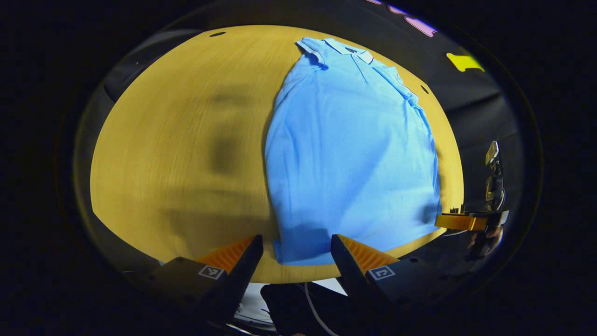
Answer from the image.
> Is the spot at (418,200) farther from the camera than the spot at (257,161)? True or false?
True.
